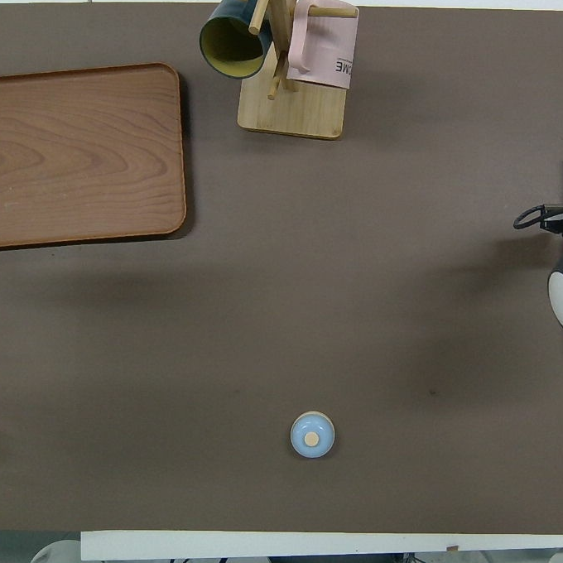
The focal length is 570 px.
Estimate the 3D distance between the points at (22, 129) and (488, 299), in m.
0.751
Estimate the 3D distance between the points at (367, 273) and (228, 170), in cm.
26.3
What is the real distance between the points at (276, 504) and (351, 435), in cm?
14.4
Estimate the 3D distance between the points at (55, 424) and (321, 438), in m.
0.386
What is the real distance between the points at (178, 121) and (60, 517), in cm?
60.3
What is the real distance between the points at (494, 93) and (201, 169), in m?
0.468
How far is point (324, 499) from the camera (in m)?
0.819
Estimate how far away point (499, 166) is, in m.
0.872
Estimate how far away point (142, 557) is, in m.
0.815
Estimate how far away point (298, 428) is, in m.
0.802
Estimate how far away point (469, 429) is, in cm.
83.7
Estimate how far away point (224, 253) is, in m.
0.853
